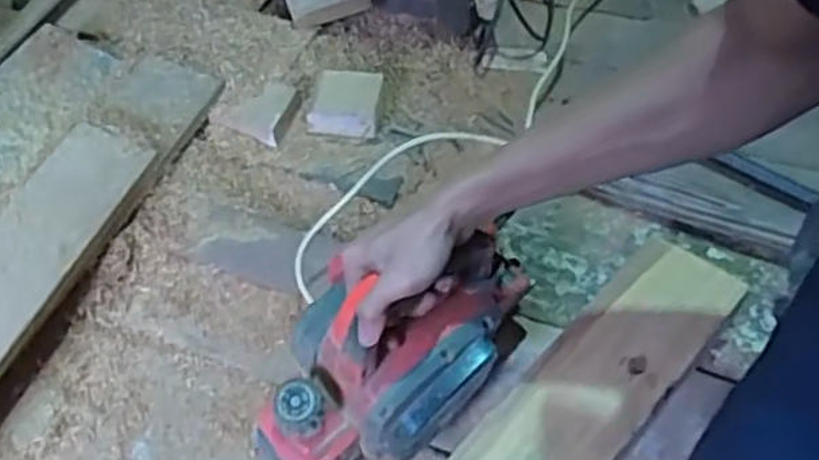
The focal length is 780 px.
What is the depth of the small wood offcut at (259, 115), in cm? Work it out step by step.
Endpoints: (279, 82), (250, 139)
Physical size ≈ 7.7 cm
Apparent size = √((279 - 250)² + (139 - 82)²) = 64 px
Distance = focal length · physical size / apparent size = 780 · 7.7 / 64 = 93.8 cm
